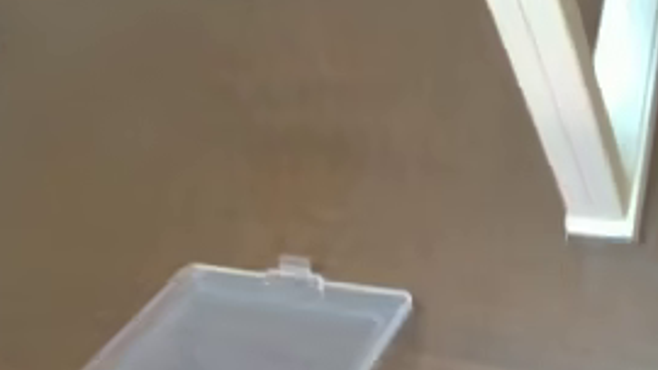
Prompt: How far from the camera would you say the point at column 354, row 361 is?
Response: Approximately 32.6 cm.

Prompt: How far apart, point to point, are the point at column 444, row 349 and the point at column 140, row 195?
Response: Roughly 20.4 cm.

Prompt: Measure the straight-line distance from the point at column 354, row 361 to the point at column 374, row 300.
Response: It's about 2.6 cm.

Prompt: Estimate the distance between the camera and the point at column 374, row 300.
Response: Maybe 33.5 cm.

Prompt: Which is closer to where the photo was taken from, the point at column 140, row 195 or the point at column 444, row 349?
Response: The point at column 444, row 349 is in front.

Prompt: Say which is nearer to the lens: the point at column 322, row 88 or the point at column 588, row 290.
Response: The point at column 588, row 290 is closest.

